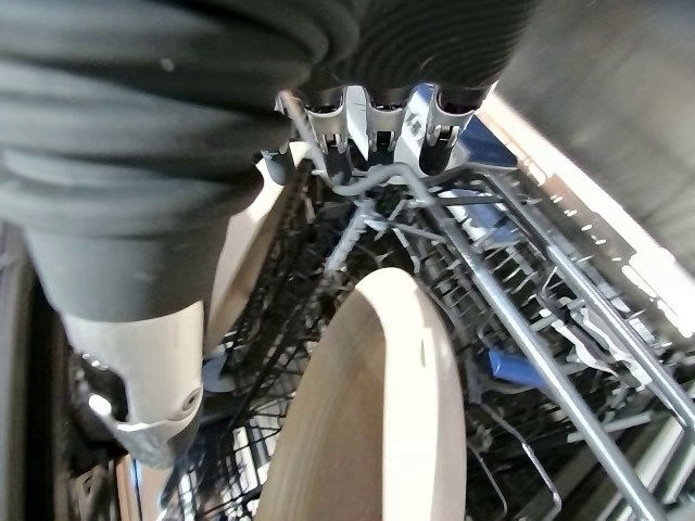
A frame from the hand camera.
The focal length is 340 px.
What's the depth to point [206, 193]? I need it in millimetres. Approximately 61 mm.
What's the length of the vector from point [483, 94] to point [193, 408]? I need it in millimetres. 140 mm or so.
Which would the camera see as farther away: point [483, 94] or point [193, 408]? Point [193, 408], it's more distant.
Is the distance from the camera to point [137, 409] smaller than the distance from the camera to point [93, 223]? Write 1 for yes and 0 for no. 0
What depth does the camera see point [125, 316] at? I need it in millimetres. Somewhere near 76 mm.
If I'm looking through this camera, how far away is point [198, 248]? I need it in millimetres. Roughly 69 mm.
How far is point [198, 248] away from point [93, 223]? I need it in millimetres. Roughly 18 mm in a straight line.
